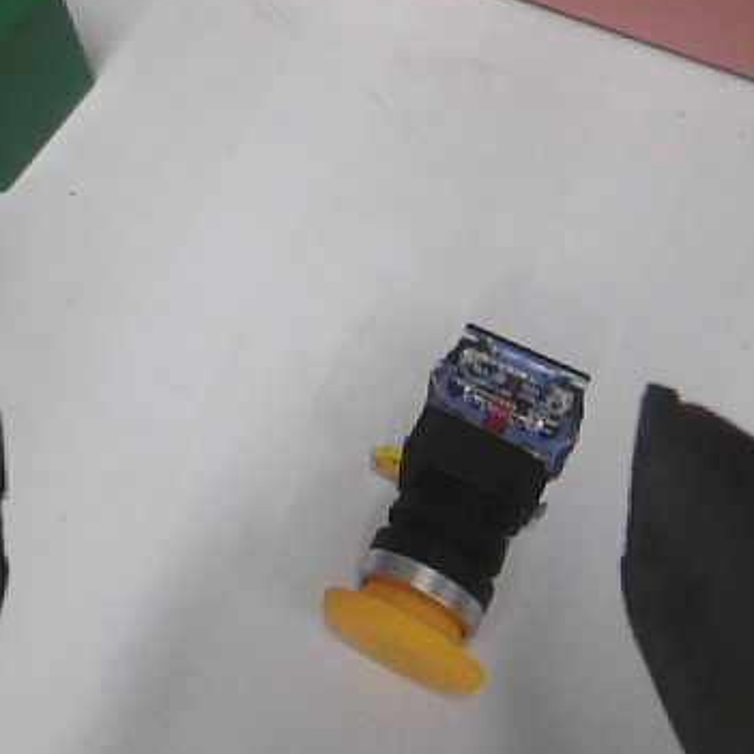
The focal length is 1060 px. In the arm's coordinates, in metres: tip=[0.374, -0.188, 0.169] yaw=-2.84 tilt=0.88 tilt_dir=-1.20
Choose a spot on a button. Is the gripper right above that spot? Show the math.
Button: at (469, 508)
Spot straight below the gripper: (334, 699)
Error right in the picture ~ 0.031 m
Error up in the picture ~ 0.036 m
Picture right, in the arm's axes = (cos(yaw), sin(yaw)) = (cos(-2.84), sin(-2.84)) = (-0.955, -0.297)
Picture up, in the arm's axes = (-sin(yaw), cos(yaw)) = (0.297, -0.955)
Move = error right * picture right + error up * picture up = 0.031 * (-0.955, -0.297) + 0.036 * (0.297, -0.955) = (-0.019, -0.044) m
Goal = tip + move = (0.374, -0.188) + (-0.019, -0.044) = (0.355, -0.232) m
Length of the move = sqrt((-0.019)**2 + (-0.044)**2) = 0.048 m
Lined up (within 0.02 m)? 0.048 >= 0.02, so no
